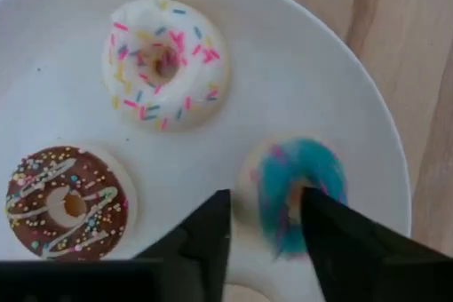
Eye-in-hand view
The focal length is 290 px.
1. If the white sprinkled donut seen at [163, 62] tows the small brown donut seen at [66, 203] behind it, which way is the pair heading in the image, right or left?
right
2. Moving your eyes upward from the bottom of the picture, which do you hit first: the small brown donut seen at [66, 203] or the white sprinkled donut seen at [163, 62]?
the small brown donut
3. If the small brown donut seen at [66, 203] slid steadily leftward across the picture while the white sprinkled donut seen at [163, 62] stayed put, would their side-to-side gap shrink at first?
no
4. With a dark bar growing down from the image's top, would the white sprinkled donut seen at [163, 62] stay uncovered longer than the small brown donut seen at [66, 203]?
no
